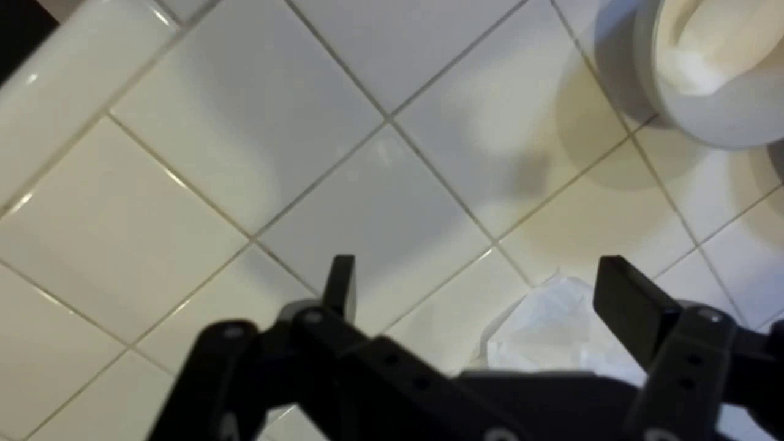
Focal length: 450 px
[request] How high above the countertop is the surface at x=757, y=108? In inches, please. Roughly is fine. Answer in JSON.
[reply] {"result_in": 2}
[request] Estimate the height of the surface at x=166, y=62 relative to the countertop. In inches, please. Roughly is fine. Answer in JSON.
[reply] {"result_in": 0}
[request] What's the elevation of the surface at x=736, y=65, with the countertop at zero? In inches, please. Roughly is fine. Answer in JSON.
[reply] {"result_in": 1}
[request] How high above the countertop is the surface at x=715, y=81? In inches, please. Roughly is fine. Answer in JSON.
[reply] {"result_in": 1}
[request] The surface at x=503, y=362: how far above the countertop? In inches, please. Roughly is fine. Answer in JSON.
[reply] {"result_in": 1}
